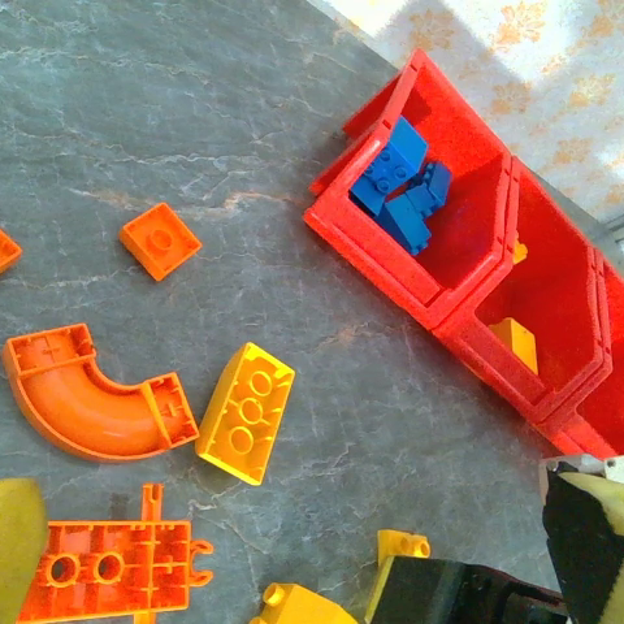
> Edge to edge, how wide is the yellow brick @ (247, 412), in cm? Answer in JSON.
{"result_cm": 3.6}
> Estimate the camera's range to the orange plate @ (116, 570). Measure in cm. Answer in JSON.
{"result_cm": 18.7}
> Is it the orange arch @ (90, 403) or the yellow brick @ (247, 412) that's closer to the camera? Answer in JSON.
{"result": "orange arch"}
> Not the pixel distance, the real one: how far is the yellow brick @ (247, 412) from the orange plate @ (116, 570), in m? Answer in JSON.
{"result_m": 0.091}
